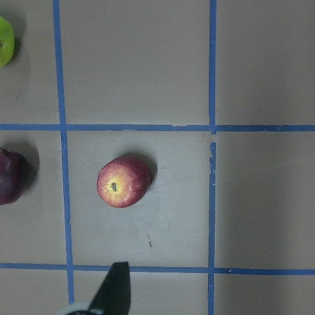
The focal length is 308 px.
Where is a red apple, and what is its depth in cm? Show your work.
Pixel: (123, 182)
Edges: (100, 197), (147, 166)
Size in pixels = sqrt((147 - 100)**2 + (197 - 166)**2) = 56 px
Physical size ~ 8.2 cm
Depth = focal length * physical size / size in pixels = 308 * 8.2 / 56 = 45.1 cm
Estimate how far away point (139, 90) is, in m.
0.481
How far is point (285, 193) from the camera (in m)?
0.495
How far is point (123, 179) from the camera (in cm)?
43.4
